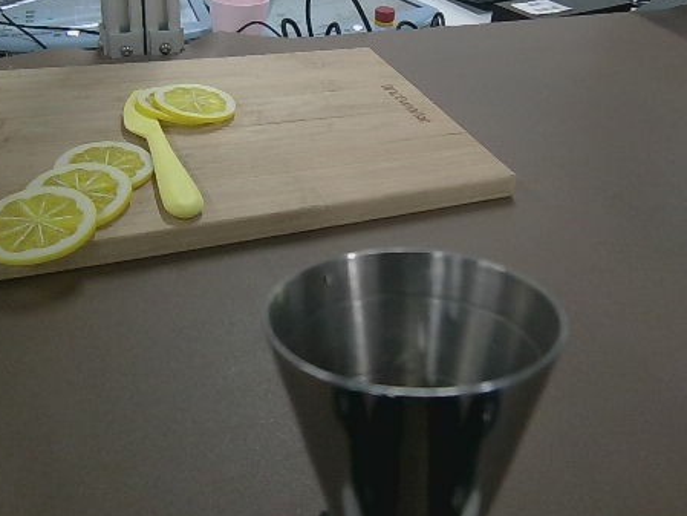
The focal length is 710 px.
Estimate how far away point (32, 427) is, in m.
0.288
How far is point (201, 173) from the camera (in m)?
0.437
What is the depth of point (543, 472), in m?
0.292
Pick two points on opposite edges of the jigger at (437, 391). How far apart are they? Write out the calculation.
Real size ≈ 3.7 cm
Endpoints: (288, 391), (540, 391)
Size in pixels = 540 - 288 = 252 px
